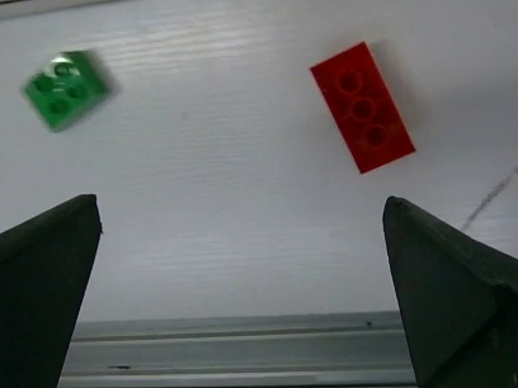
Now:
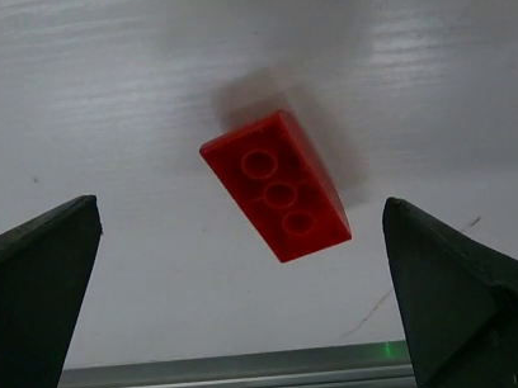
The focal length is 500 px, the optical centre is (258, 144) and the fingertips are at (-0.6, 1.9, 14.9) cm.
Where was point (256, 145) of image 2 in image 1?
[348, 65]
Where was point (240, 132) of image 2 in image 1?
[338, 55]
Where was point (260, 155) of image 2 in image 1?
[351, 74]
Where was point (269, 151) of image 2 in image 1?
[357, 70]
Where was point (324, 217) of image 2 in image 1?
[394, 131]
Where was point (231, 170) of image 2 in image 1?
[330, 86]
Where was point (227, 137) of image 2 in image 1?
[329, 59]
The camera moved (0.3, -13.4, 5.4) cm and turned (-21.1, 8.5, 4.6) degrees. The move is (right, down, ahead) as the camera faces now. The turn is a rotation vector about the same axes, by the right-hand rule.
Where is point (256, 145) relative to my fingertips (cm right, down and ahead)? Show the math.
Match in image 1: (348, 65)
Lens distortion: small
Without the rotation = (348, 65) rotated by (21.1, -8.5, -4.6) degrees = (264, -148)
Disparity in y = -148 - 145 = -293 px
Pixels from centre = -148 - 144 = -292 px
Depth = (focal length · move down - pixels from centre · move ahead) / disparity = (500 · (-13.4) - (-292) · 5.4) / (-293) = (-6700 - (-1576.8)) / (-293) = -5123.2 / (-293) = 17.5 cm
Right of the camera = (x - centre x) · depth / focal length = (256 - 258) · 17.5 / 500 = -0.1 cm
Down from the camera = (y - centre y) · depth / focal length = (145 - 144) · 17.5 / 500 = 0.0 cm
From the fingertips = (right, down, depth) - fingertips = (-0.1, 0.0, 17.5) - (-0.6, 1.9, 14.9) = (0.5, -1.9, 2.6) cm
If I closed now, would that point be between the fingertips? no
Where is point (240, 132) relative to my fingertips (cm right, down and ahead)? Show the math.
Match in image 1: (338, 55)
Lens distortion: small
Without the rotation = (338, 55) rotated by (21.1, -8.5, -4.6) degrees = (252, -160)
Disparity in y = -160 - 132 = -292 px
Pixels from centre = -160 - 144 = -304 px
Depth = (focal length · move down - pixels from centre · move ahead) / disparity = (500 · (-13.4) - (-304) · 5.4) / (-292) = (-6700 - (-1641.6)) / (-292) = -5058.4 / (-292) = 17.3 cm
Right of the camera = (x - centre x) · depth / focal length = (240 - 258) · 17.3 / 500 = -0.6 cm
Down from the camera = (y - centre y) · depth / focal length = (132 - 144) · 17.3 / 500 = -0.4 cm
From the fingertips = (right, down, depth) - fingertips = (-0.6, -0.4, 17.3) - (-0.6, 1.9, 14.9) = (0.0, -2.3, 2.4) cm
If I closed now, would that point be between the fingertips? no
